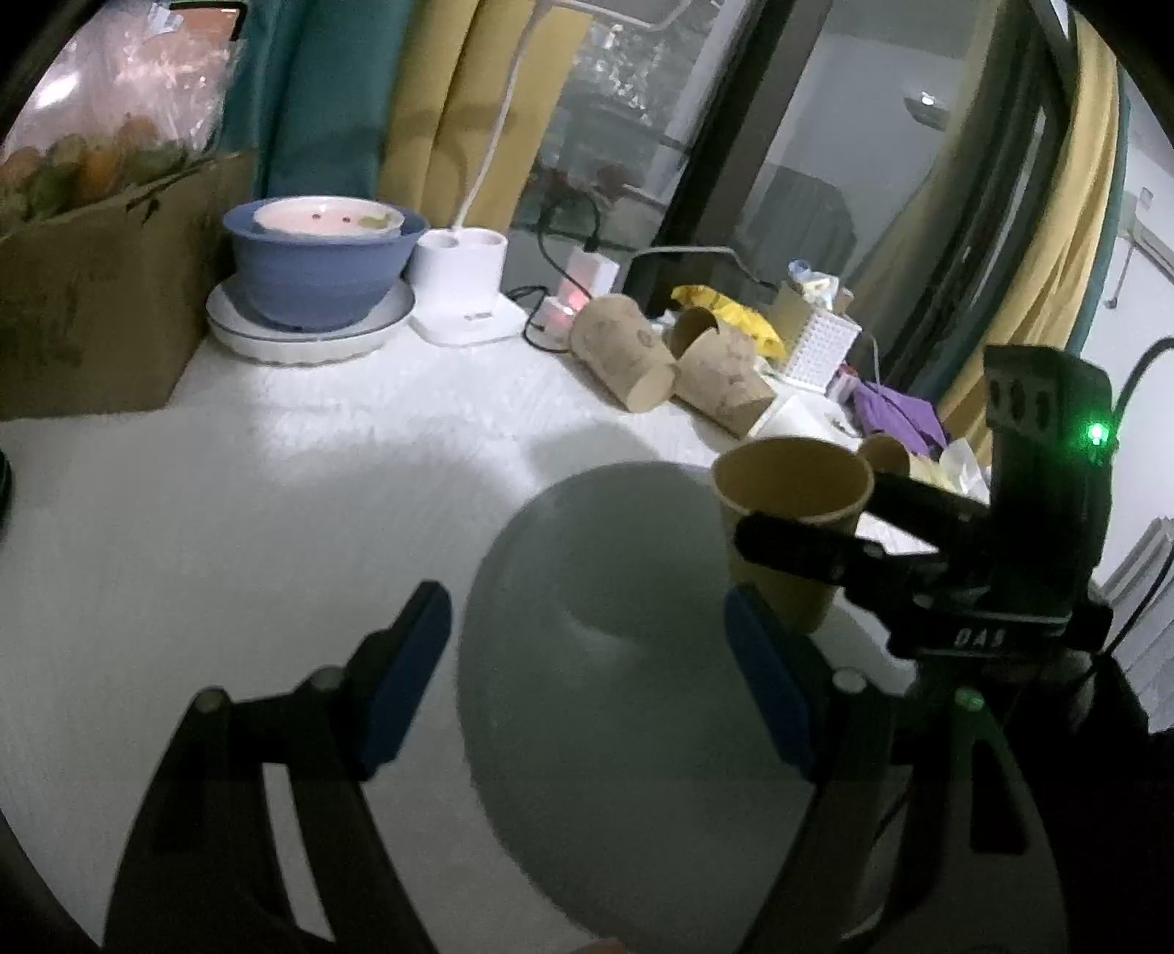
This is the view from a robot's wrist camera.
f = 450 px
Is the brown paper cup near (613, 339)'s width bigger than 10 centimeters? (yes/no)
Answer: No
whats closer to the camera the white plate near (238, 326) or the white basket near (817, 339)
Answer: The white plate, by the look of it.
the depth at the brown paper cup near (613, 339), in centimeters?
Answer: Around 34.2 centimeters.
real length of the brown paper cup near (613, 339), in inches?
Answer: 4.0 inches, roughly.
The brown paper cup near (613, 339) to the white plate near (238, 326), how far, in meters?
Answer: Close to 0.292 meters.
